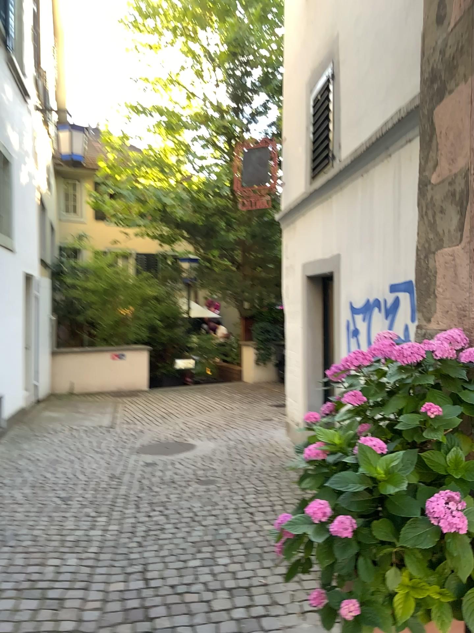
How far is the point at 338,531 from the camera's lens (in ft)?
5.69

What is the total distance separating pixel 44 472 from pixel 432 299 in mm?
3928

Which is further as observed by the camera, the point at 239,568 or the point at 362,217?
the point at 362,217

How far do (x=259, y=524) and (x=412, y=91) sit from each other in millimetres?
2924

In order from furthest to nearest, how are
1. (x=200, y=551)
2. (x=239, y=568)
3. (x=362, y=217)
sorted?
(x=362, y=217), (x=200, y=551), (x=239, y=568)

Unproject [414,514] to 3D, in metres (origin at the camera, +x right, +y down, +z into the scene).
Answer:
(0.54, 0.62, 1.59)

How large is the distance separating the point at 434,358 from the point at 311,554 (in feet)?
2.63

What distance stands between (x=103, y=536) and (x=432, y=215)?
2776mm

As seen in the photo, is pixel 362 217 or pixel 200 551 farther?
pixel 362 217

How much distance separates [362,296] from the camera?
4145mm

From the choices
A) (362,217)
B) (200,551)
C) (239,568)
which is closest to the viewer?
(239,568)

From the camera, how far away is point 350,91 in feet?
14.9

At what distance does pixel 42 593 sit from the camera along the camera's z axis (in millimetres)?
2707

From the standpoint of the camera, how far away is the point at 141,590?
273 centimetres

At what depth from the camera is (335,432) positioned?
76.1 inches

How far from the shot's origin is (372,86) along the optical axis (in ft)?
12.9

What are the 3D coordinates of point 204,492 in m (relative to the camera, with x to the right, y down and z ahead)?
(-0.25, 1.49, 4.32)

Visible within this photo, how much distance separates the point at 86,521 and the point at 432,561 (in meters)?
2.72

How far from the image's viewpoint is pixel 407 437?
172cm

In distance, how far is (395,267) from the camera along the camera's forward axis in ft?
11.5

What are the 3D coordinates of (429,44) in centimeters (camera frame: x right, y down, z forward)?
(83, -114, 227)

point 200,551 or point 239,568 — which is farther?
point 200,551

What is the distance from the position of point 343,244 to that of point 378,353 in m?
2.93
